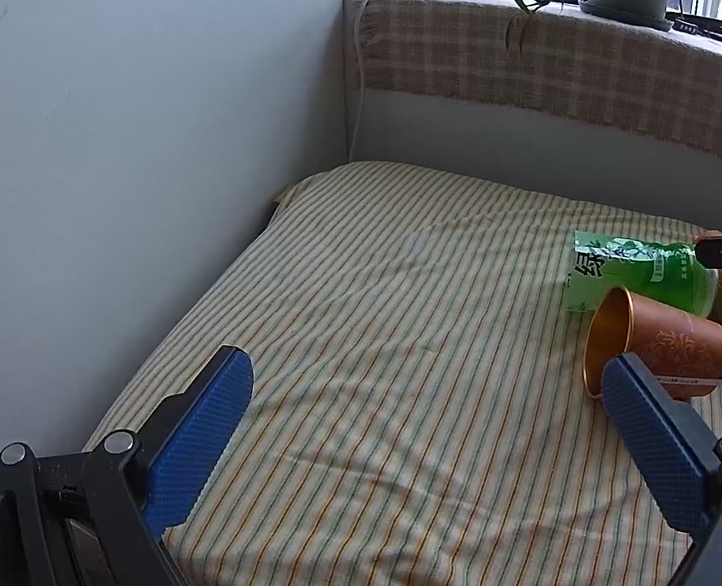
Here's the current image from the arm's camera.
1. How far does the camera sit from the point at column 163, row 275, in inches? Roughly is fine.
15
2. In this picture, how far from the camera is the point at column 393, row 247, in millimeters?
381
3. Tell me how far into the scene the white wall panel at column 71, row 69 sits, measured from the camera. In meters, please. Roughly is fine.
0.22
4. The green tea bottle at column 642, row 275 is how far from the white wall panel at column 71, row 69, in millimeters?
435
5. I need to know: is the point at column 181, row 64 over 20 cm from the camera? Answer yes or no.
yes
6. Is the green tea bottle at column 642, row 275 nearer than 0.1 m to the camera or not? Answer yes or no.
no
